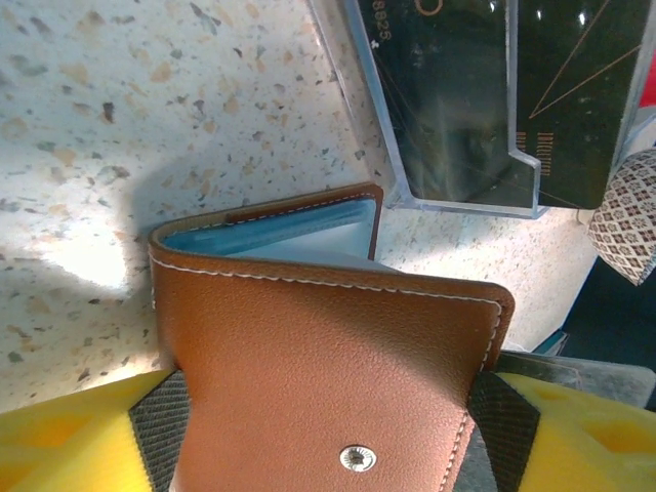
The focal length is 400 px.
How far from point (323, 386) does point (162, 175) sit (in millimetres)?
58

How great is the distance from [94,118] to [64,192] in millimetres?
15

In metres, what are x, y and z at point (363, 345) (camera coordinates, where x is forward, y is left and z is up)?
(0.085, -0.008, -0.021)

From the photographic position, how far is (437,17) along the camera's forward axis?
0.278ft

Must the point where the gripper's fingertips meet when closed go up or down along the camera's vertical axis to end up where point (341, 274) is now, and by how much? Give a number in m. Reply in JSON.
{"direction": "up", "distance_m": 0.028}

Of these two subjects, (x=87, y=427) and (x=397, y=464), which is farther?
(x=397, y=464)

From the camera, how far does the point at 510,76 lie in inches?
3.48

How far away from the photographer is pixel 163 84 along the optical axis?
78 mm

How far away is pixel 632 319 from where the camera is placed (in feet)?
1.785

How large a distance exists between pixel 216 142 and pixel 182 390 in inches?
2.22

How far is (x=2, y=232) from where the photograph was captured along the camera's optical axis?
7.0 cm

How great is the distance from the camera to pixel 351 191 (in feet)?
0.415

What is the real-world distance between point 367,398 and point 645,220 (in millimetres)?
291

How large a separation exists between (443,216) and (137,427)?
14.5 cm

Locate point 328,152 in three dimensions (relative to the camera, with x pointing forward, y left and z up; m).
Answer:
(0.115, 0.000, 0.027)

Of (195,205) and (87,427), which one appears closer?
(87,427)

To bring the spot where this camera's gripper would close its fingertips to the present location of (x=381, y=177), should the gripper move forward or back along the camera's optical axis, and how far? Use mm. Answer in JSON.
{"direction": "forward", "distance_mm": 43}

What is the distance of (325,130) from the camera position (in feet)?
0.363

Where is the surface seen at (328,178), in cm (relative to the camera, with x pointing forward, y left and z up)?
(11.9, 0.0, 2.0)

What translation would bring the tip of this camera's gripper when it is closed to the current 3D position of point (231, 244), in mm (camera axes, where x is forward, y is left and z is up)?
(3, 25, 34)

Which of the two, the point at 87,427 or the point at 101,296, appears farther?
the point at 101,296

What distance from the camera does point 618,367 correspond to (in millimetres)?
88

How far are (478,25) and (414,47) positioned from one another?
15mm

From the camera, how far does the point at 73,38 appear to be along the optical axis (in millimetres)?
65

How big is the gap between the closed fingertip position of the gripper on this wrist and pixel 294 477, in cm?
2.8
